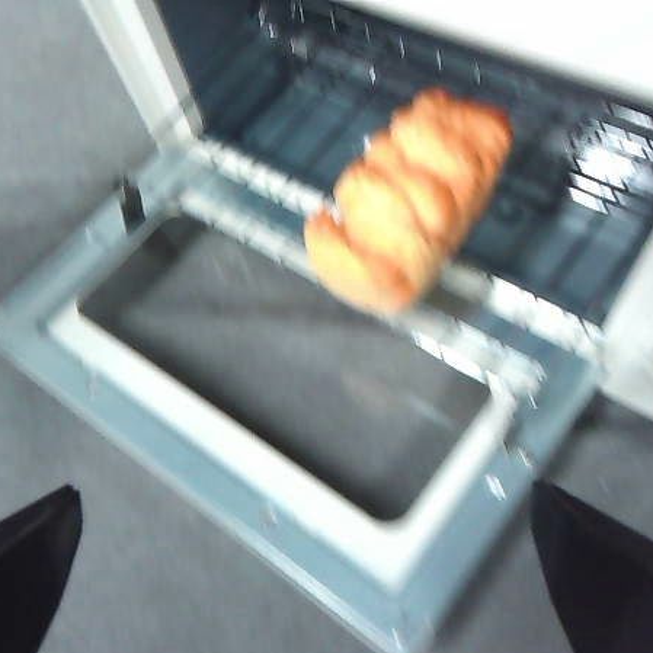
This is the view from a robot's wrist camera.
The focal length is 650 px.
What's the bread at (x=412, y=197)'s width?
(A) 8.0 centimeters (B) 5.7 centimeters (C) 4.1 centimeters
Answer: B
